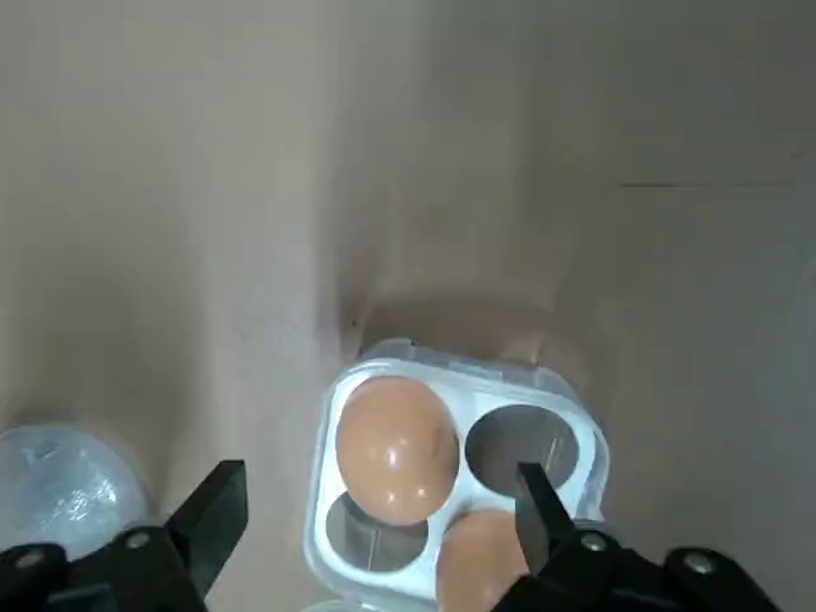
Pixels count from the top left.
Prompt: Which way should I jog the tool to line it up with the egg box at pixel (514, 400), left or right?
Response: Right

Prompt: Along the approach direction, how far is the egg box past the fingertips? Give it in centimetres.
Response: Roughly 1.4 centimeters

